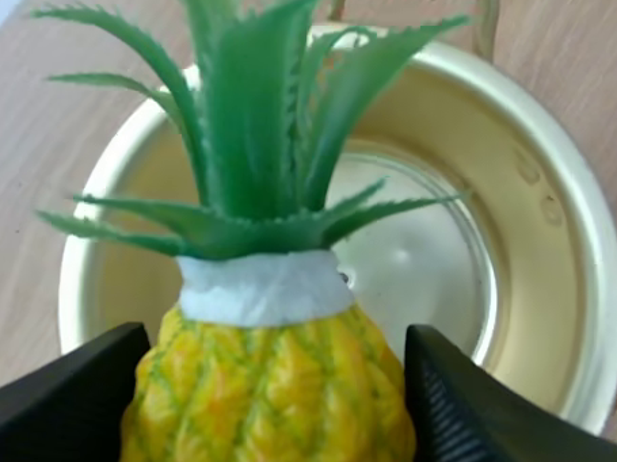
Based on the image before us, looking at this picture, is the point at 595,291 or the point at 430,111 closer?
the point at 595,291

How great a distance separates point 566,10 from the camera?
22.3cm

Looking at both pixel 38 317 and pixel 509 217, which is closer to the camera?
pixel 509 217

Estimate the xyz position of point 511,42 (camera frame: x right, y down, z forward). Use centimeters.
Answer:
(9.1, -8.4, 22.5)

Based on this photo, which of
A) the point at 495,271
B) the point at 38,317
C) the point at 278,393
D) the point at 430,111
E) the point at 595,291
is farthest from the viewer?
the point at 38,317

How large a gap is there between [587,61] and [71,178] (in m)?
0.236

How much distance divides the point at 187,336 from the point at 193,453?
2.0 centimetres

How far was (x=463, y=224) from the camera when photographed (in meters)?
0.213

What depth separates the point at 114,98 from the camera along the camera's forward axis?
0.799 feet

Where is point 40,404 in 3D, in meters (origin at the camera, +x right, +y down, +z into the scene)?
(-0.042, 0.027, 0.086)

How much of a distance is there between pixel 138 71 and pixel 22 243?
0.093 meters

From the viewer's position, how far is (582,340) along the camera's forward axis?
0.464 ft

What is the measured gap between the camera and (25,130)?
24.7 cm

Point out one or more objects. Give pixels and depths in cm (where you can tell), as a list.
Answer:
- open pot [578,282]: 14.5 cm
- pineapple [267,417]

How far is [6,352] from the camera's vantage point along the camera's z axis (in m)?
0.235

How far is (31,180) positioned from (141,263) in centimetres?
9.4

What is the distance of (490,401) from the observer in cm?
8.3

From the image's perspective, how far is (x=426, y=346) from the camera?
0.108m
